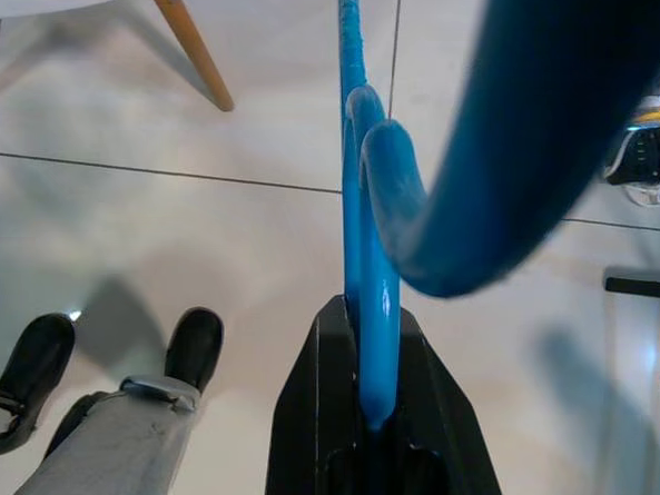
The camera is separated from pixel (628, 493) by 81 centimetres.
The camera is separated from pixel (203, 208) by 67 centimetres.
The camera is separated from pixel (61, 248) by 63 centimetres.
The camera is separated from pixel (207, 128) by 67 centimetres.
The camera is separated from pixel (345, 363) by 7 centimetres.
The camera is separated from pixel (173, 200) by 66 centimetres.
